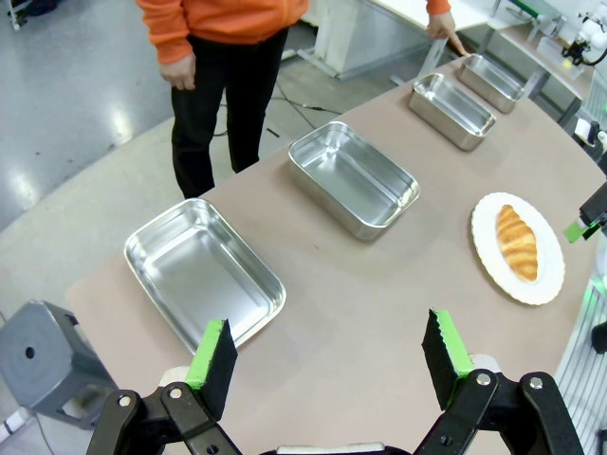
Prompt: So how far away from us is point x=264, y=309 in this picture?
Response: 42.3cm or so.

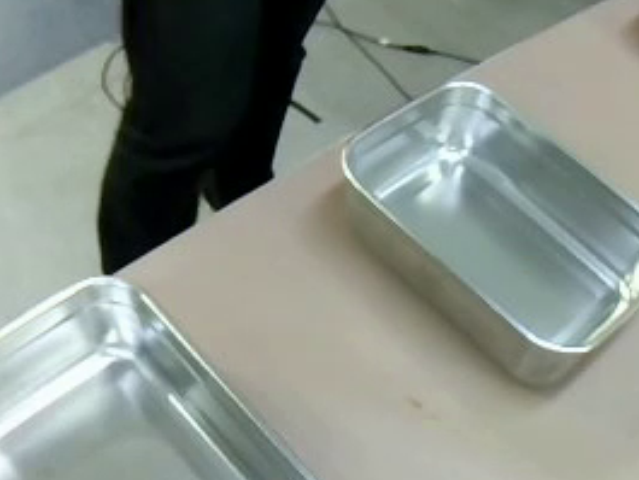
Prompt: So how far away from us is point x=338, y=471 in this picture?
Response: 43.9cm or so.

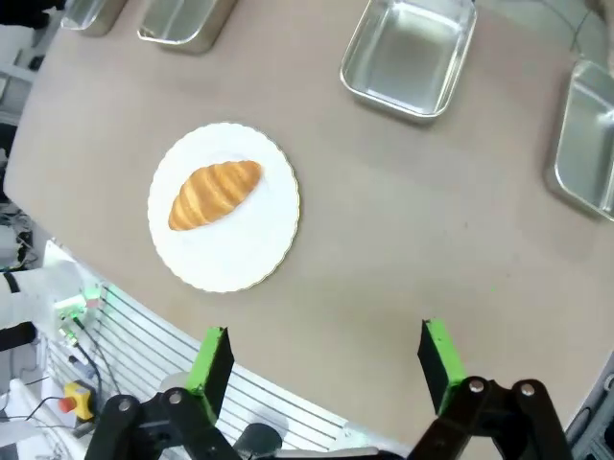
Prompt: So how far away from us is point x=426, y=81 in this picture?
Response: 38.2cm or so.

